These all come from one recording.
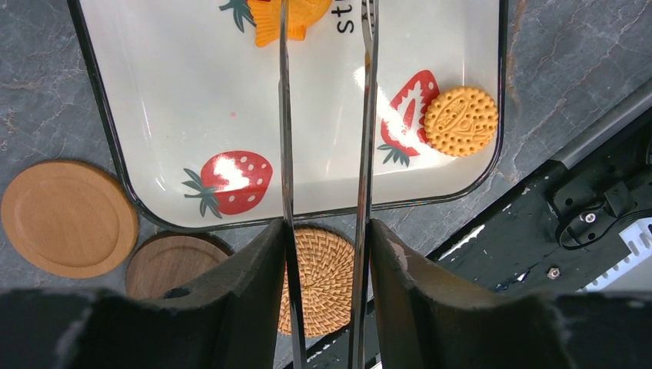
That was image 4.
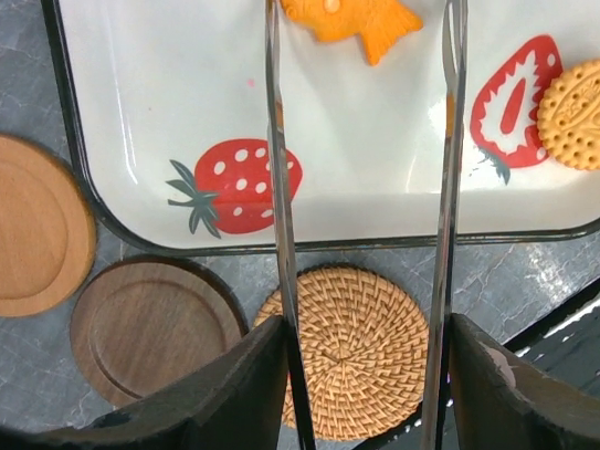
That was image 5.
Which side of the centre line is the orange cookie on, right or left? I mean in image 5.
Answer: Right
